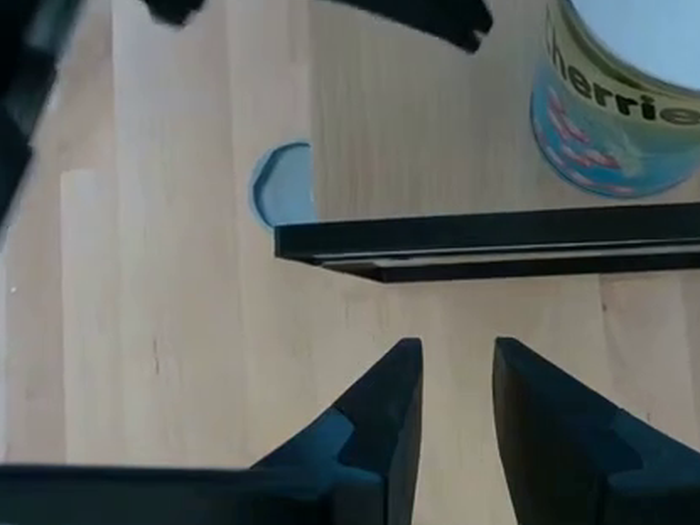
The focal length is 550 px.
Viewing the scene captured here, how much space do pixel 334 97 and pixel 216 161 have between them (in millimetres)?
201

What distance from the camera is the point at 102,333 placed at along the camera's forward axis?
0.412 meters

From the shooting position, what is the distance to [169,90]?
1.370 feet

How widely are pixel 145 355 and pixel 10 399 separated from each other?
0.376ft

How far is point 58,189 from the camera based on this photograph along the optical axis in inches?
17.07

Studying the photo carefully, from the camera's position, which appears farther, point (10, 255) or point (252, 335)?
point (10, 255)

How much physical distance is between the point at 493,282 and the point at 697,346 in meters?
0.128

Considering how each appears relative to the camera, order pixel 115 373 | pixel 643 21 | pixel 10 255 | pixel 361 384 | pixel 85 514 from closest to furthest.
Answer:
pixel 85 514, pixel 361 384, pixel 643 21, pixel 115 373, pixel 10 255

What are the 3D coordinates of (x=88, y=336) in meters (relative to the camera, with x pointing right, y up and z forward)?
(-0.188, -0.054, 0.415)

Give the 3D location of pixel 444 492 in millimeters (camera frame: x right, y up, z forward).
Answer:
(60, -145, 338)

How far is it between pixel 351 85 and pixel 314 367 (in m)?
0.206

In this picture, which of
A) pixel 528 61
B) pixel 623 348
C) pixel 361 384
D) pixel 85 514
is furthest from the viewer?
pixel 623 348

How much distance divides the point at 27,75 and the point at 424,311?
28.1 cm

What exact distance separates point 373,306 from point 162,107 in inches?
8.56

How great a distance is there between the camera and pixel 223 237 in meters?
0.395

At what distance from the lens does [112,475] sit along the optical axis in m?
0.037

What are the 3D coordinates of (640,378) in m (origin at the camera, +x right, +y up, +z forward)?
(0.176, -0.071, 0.315)

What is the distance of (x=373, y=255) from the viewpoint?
18.7cm

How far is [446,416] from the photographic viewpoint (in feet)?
1.124

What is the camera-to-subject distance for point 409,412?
0.242ft

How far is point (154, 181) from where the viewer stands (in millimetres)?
413

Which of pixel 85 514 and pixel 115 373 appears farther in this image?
pixel 115 373

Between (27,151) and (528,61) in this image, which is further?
(528,61)
